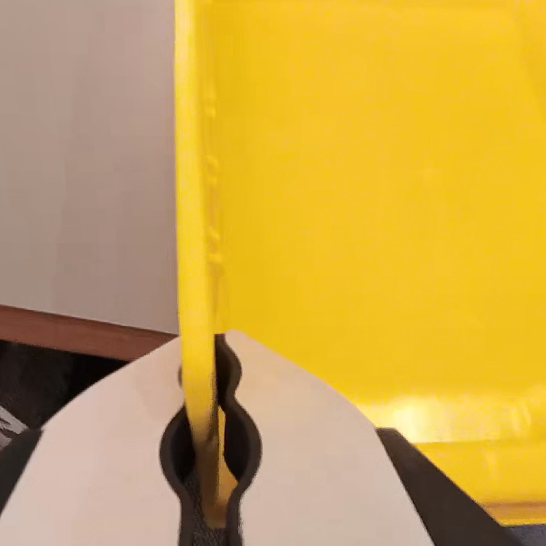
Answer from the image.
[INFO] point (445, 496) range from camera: 0.08 m
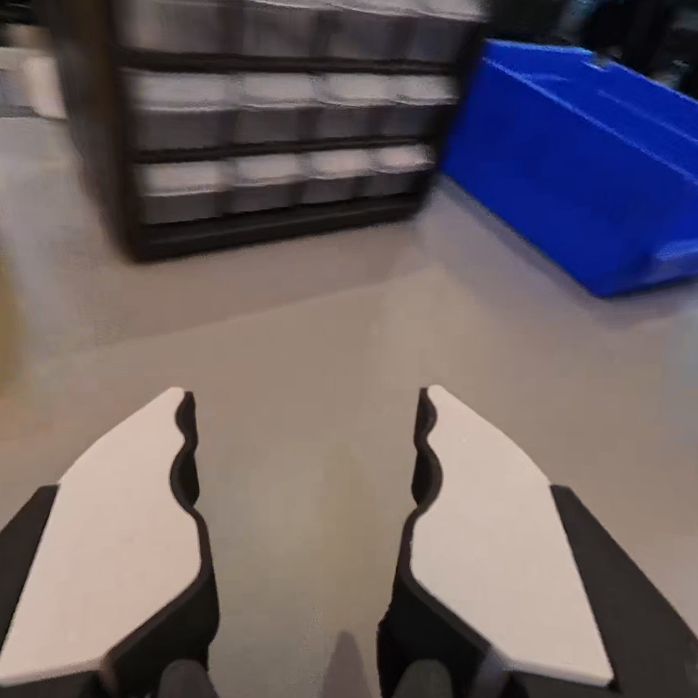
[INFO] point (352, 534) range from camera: 0.20 m
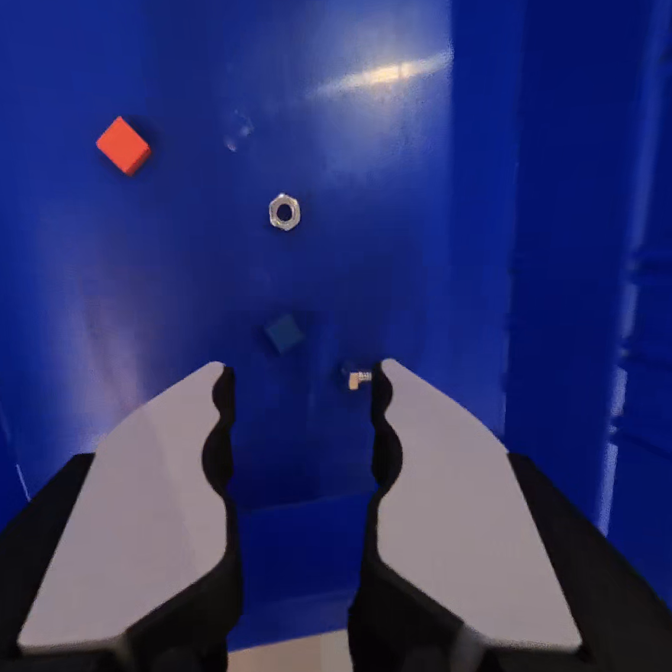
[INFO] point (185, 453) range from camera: 0.09 m
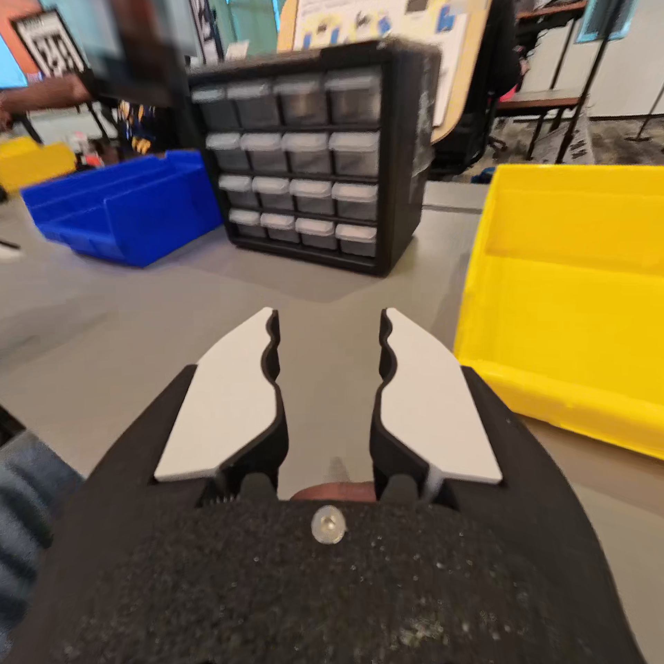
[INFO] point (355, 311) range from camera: 0.31 m
